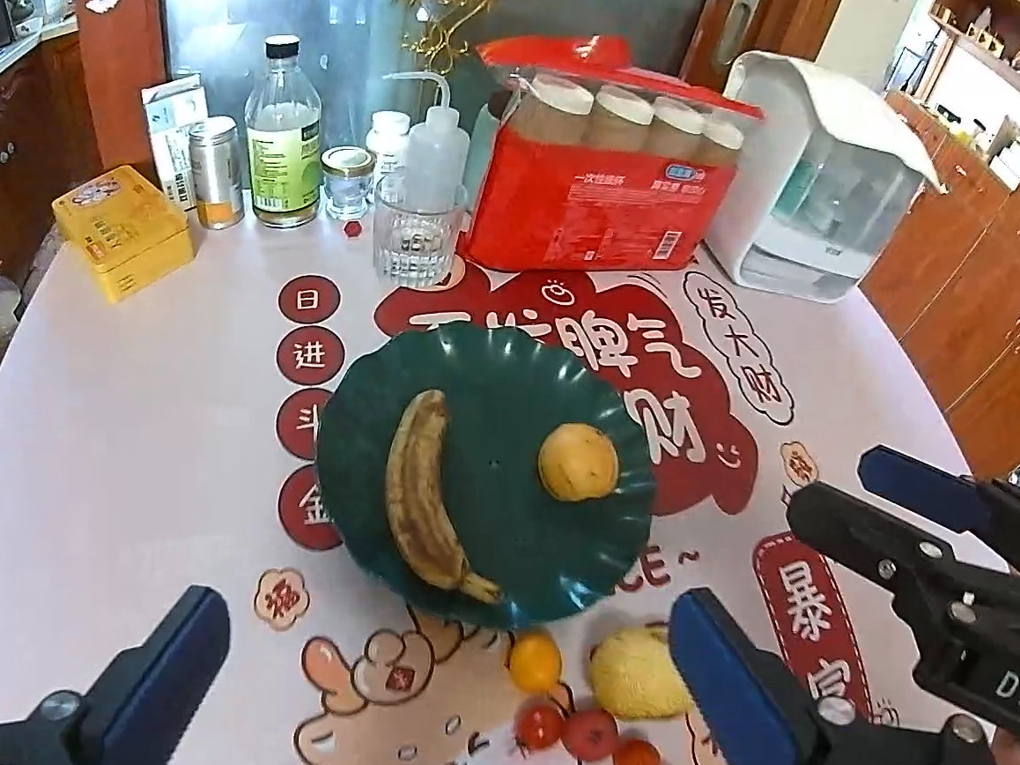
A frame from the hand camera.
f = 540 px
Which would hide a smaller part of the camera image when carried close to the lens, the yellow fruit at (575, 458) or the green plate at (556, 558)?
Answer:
the yellow fruit
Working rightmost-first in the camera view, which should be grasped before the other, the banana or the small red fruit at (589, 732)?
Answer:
the small red fruit
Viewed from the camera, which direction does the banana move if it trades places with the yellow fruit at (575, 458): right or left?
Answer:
right
